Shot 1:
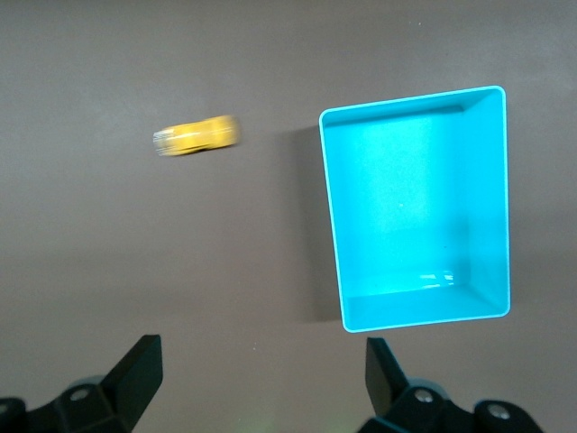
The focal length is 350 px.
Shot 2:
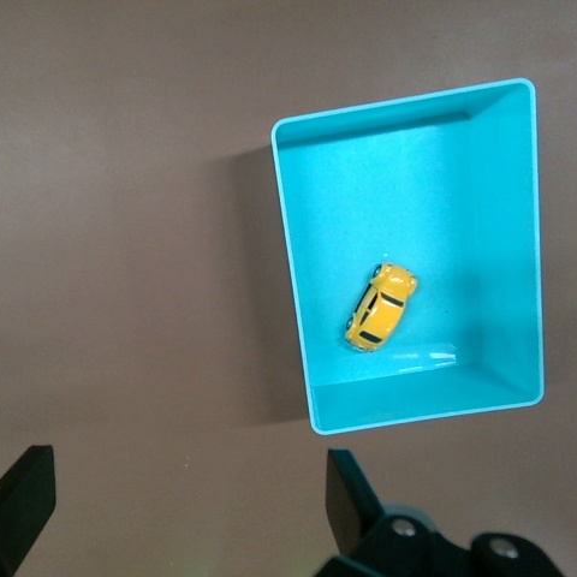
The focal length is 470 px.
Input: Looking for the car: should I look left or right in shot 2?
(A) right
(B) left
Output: (A)
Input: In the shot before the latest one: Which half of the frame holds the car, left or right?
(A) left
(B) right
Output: (A)
